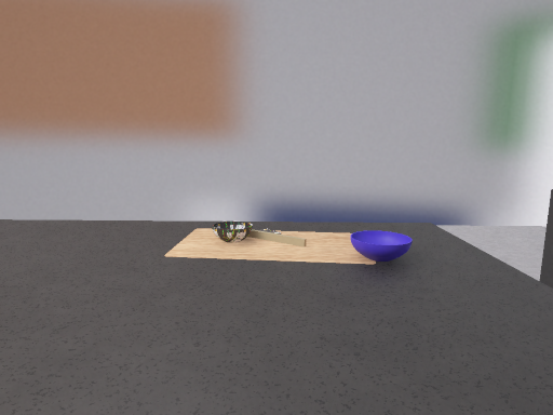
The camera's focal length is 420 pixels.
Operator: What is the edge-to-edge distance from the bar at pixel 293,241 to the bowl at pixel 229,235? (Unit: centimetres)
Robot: 1.2
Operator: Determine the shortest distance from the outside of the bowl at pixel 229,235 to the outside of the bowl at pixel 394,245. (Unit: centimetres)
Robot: 26.1
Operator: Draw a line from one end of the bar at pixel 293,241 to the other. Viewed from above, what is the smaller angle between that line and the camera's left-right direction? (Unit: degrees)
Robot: 34
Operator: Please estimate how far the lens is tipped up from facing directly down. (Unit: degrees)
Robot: 80
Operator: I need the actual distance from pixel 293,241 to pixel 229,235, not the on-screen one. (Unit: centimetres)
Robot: 16.4
